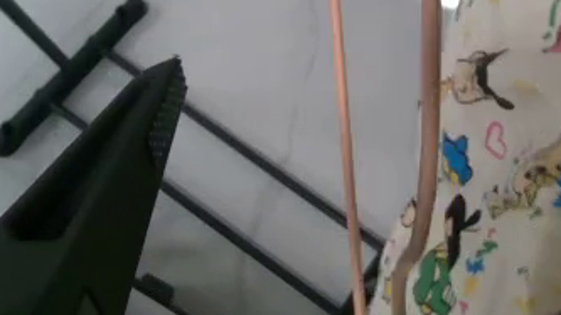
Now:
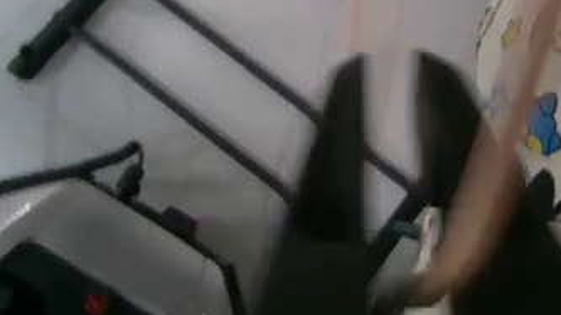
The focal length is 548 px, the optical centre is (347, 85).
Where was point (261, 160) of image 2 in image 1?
[235, 225]
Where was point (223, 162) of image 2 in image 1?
[198, 229]
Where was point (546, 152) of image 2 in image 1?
[462, 182]
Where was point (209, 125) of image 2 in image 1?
[185, 193]
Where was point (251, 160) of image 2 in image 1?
[226, 226]
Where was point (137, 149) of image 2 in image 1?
hidden
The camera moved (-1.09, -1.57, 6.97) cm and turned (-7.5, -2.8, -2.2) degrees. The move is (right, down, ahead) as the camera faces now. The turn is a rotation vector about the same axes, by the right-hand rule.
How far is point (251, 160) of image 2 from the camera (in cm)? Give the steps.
Same point in image 1: (226, 226)
Lens distortion: small
Corrected for the turn = (226, 226) rotated by (7.5, 2.8, 2.2) degrees = (253, 147)
Shift in y = 147 − 160 = -13 px
Pixels from centre = 147 − 85 = 62 px
Depth = (focal length × move down − pixels from centre × move ahead) ÷ shift = (548 × (-1.57) − 62 × 6.97) ÷ (-13) = (-860.36 − 432.14) ÷ (-13) = -1292.5 ÷ (-13) = 99.4 cm
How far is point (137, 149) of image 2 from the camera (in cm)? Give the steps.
Same point in image 1: hidden, so can't triangulate
Depth ≈ 99.0 cm
